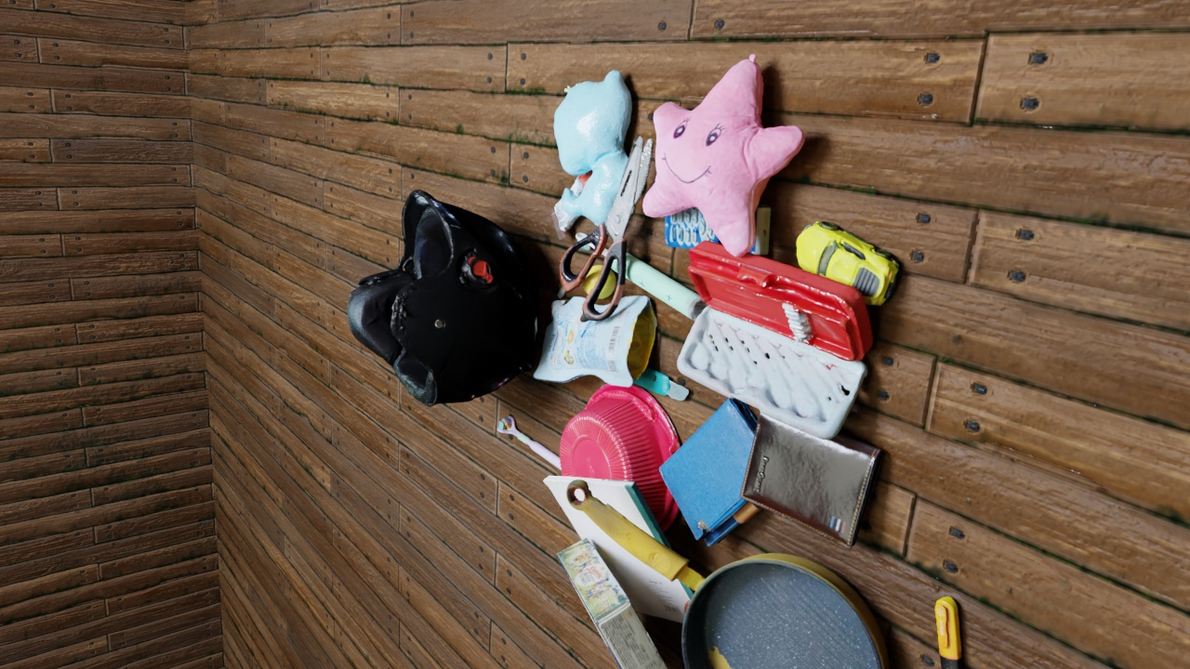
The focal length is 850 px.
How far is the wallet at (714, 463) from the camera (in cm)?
88.4
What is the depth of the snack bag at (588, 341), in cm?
102.9
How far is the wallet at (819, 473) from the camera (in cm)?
79.1
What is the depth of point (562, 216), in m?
1.02
